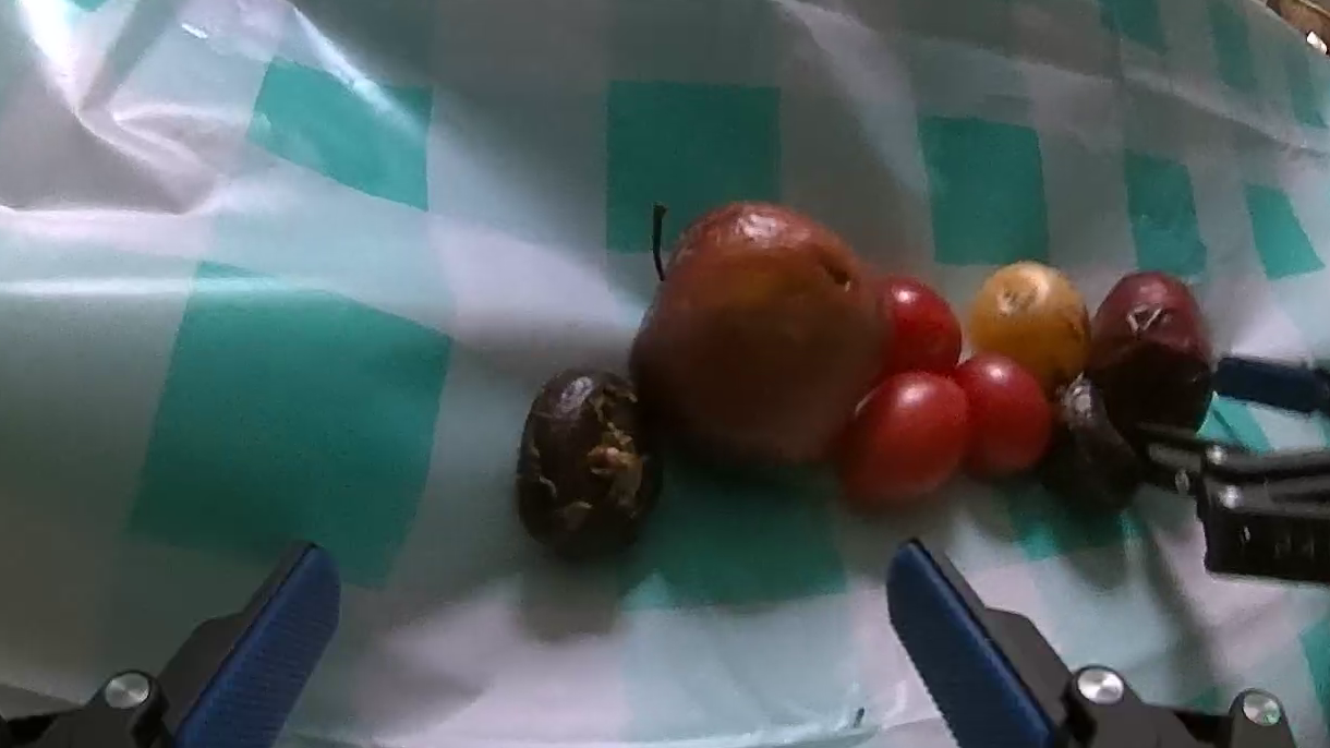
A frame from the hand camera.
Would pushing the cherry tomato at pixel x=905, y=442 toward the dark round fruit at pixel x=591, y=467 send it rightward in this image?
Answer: no
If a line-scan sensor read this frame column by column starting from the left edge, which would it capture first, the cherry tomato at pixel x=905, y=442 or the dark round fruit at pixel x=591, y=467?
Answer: the dark round fruit
